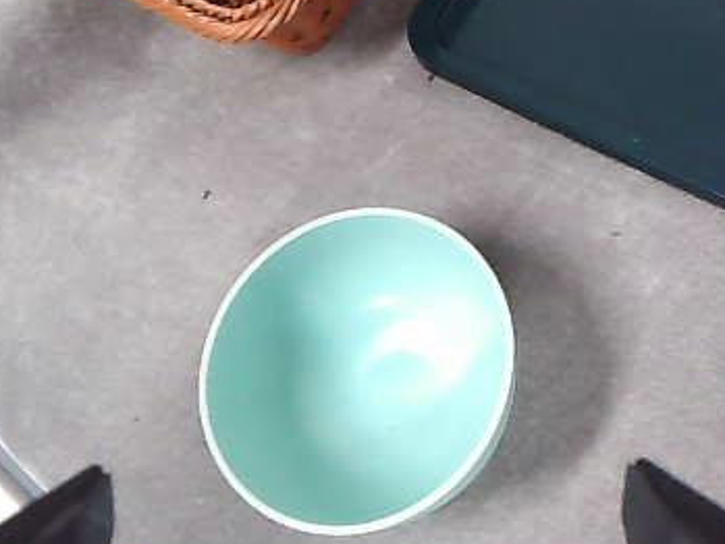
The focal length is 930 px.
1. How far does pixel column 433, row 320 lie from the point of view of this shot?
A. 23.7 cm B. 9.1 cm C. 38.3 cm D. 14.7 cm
C
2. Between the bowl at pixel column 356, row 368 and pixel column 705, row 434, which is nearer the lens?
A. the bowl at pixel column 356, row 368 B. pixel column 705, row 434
B
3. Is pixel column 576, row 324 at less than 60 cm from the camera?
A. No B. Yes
B
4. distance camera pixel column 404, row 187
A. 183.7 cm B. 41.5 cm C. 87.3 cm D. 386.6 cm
B
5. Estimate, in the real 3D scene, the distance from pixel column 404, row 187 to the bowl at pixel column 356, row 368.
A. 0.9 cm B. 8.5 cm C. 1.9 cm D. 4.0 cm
B
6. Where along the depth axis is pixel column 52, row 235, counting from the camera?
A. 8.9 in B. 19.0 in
B
